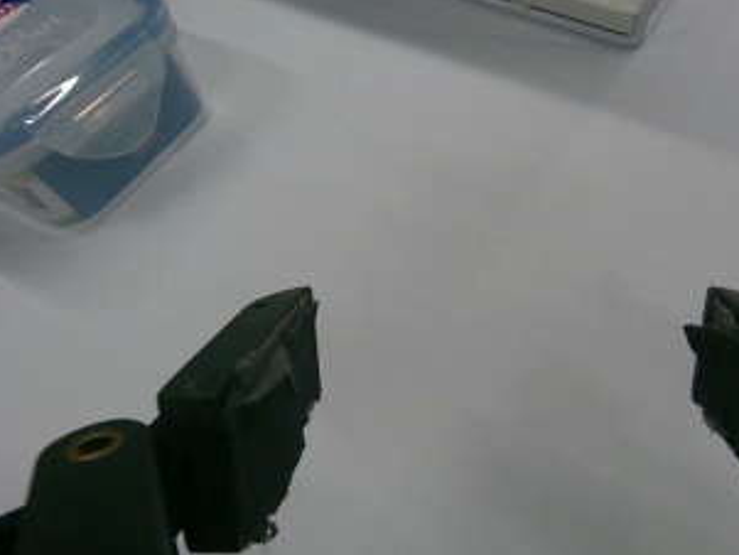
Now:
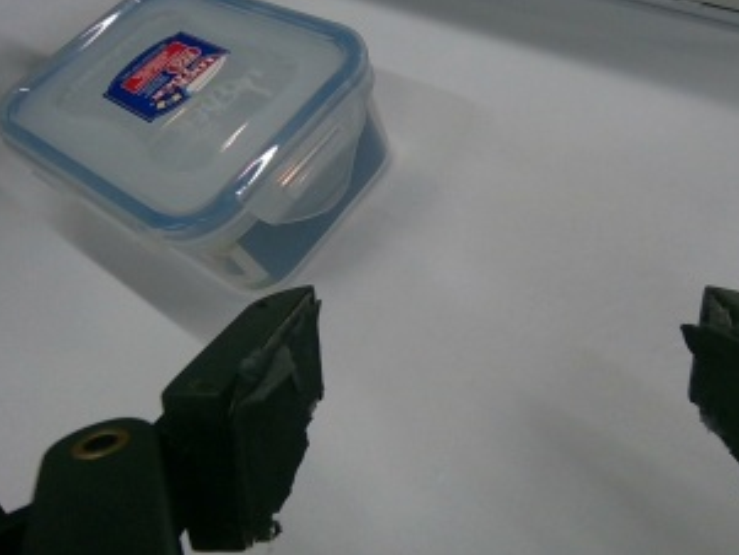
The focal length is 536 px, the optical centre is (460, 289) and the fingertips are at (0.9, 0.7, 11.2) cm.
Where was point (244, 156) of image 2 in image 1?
[36, 91]
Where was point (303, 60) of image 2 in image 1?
[103, 12]
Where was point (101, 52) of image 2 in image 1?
out of view
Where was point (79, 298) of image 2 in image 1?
out of view
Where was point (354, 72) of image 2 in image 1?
[150, 24]
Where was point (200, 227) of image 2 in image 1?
out of view
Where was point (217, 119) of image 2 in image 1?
[12, 58]
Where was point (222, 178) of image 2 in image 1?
[11, 108]
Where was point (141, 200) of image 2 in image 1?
out of view
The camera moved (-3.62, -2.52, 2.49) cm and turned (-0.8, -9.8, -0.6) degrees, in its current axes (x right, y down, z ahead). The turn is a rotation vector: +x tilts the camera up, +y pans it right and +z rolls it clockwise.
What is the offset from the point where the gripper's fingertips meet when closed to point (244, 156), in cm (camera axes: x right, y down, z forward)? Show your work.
In image 1: (36, 91)
Lens distortion: small
Without the rotation = (36, 91) rotated by (0.8, 9.8, 0.6) degrees = (169, 101)
Disparity in x = 169 − 244 = -75 px
Pixels from centre = 169 − 460 = -291 px
Depth = (focal length × move right − pixels from centre × move ahead) ÷ disparity = (536 × (-3.62) − (-291) × 2.49) ÷ (-75) = (-1940.32 − (-724.59)) ÷ (-75) = -1215.73 ÷ (-75) = 16.2 cm
Right of the camera = (x − centre x) × depth ÷ focal length = (244 − 460) × 16.2 ÷ 536 = -6.5 cm
Down from the camera = (y − centre y) × depth ÷ focal length = (156 − 289) × 16.2 ÷ 536 = -4.0 cm
From the fingertips = (right, down, depth) − fingertips = (-6.5, -4.0, 16.2) − (0.9, 0.7, 11.2) = (-7.4, -4.7, 5.0) cm
Between the fingers? no
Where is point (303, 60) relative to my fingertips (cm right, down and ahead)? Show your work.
In image 1: (103, 12)
Lens distortion: small
Without the rotation = (103, 12) rotated by (0.8, 9.8, 0.6) degrees = (224, 25)
Disparity in x = 224 − 303 = -79 px
Pixels from centre = 224 − 460 = -236 px
Depth = (focal length × move right − pixels from centre × move ahead) ÷ disparity = (536 × (-3.62) − (-236) × 2.49) ÷ (-79) = (-1940.32 − (-587.64)) ÷ (-79) = -1352.68 ÷ (-79) = 17.1 cm
Right of the camera = (x − centre x) × depth ÷ focal length = (303 − 460) × 17.1 ÷ 536 = -5.0 cm
Down from the camera = (y − centre y) × depth ÷ focal length = (60 − 289) × 17.1 ÷ 536 = -7.3 cm
From the fingertips = (right, down, depth) − fingertips = (-5.0, -7.3, 17.1) − (0.9, 0.7, 11.2) = (-5.9, -8.0, 5.9) cm
Between the fingers? no
